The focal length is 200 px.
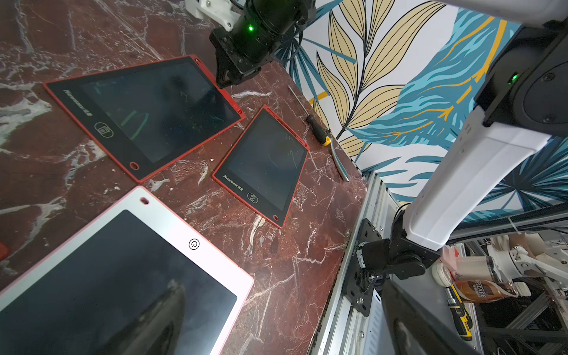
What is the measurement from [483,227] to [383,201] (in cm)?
27.4

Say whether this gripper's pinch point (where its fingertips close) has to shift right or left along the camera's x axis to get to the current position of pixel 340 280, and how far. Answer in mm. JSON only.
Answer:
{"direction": "right", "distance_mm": 110}

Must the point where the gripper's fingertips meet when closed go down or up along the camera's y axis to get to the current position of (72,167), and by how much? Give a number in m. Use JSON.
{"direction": "up", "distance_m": 0.060}

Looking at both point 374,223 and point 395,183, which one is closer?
point 374,223

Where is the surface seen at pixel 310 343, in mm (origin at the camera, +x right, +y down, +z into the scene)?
(41, 234, 297)

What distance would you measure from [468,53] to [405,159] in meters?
0.267

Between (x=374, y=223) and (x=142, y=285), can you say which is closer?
(x=142, y=285)

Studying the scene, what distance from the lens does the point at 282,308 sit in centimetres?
29.2

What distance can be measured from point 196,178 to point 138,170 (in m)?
0.070

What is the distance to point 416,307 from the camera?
0.243ft

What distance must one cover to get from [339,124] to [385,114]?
0.135 m

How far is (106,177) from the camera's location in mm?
228

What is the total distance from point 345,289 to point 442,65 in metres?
0.510

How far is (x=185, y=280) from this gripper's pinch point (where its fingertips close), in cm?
18.7

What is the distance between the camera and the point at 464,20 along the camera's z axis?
1.329 ft

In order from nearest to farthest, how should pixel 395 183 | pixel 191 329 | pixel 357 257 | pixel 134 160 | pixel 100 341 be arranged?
pixel 100 341
pixel 191 329
pixel 134 160
pixel 357 257
pixel 395 183

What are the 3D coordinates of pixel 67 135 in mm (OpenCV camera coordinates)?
(-240, -43, 220)

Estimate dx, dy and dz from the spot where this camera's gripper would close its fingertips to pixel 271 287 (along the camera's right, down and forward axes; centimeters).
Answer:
(-1.7, 10.3, 20.0)

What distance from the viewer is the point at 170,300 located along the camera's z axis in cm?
8.3

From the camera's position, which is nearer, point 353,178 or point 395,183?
point 353,178

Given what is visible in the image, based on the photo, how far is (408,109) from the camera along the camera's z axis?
532 millimetres

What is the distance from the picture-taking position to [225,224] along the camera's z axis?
0.948 feet

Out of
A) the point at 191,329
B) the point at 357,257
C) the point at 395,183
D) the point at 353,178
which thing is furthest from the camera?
the point at 395,183

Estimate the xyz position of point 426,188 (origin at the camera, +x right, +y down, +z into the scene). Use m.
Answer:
(0.220, 0.017, 0.305)

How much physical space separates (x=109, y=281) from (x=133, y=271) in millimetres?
19

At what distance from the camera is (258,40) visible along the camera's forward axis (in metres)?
0.276

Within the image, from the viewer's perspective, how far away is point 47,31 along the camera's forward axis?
248 mm
